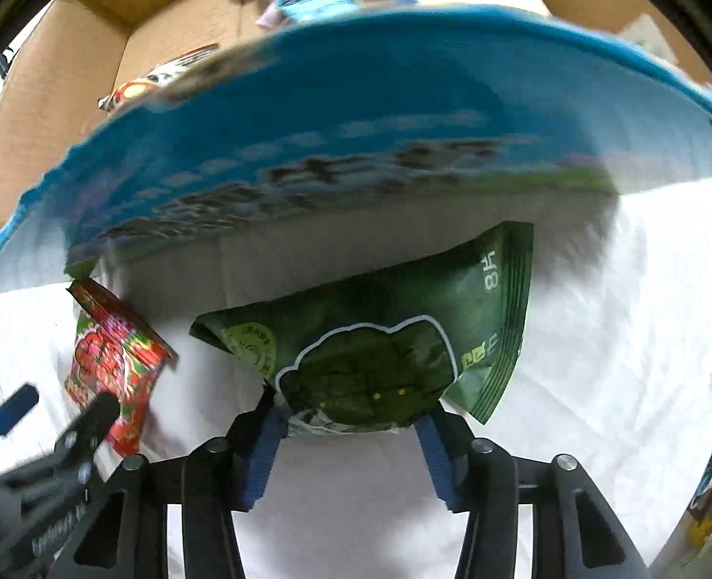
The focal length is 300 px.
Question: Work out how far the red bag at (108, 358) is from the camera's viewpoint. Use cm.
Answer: About 11.3 cm.

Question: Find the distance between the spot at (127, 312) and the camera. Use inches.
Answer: About 4.8 in.

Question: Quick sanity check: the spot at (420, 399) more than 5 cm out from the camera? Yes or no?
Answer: Yes.

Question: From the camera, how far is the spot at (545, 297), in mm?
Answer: About 107 mm.

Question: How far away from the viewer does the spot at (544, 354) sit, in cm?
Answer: About 10.8 cm.

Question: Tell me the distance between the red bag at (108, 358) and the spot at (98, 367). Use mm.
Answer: About 11 mm.

